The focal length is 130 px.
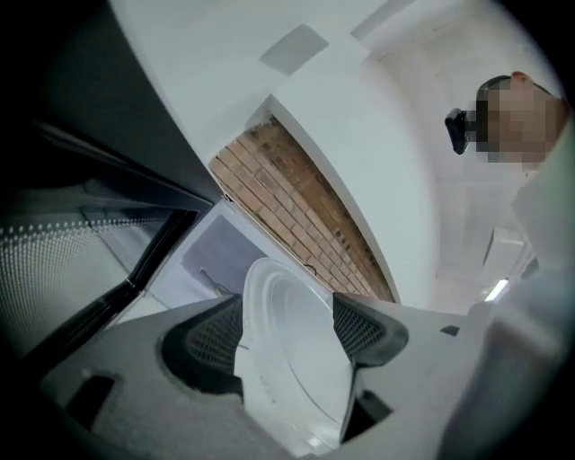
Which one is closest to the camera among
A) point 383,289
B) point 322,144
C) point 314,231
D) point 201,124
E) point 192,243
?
point 192,243

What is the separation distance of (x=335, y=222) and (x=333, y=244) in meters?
0.134

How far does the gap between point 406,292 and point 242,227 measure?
70.41 inches

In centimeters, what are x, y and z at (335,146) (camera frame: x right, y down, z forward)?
(20.7, -35.5, 51.9)

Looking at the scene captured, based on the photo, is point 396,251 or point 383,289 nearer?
point 396,251

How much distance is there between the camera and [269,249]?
0.250 meters

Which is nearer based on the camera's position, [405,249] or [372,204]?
[372,204]

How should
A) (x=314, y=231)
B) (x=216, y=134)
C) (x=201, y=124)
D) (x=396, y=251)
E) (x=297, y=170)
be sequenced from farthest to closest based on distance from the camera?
(x=396, y=251) → (x=314, y=231) → (x=297, y=170) → (x=216, y=134) → (x=201, y=124)

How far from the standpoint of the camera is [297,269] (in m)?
0.277

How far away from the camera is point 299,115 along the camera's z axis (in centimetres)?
44.7

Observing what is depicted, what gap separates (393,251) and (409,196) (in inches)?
16.97

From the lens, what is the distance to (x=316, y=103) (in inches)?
17.81

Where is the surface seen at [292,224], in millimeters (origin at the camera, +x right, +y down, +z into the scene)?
(23, -21, 661)

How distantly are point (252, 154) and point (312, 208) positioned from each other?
15.36 inches

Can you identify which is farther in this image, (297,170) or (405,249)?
(405,249)

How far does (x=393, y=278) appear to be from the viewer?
0.891m

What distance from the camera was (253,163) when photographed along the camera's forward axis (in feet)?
1.823

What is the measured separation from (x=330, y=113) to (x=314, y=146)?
0.599ft

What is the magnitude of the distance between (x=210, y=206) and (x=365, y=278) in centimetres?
114.8

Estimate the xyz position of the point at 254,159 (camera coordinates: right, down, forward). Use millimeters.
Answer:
(-146, -307, 556)

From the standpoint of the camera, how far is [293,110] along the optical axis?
0.435 metres

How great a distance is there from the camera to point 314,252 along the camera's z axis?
2.406 ft

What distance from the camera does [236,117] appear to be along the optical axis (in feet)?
1.277
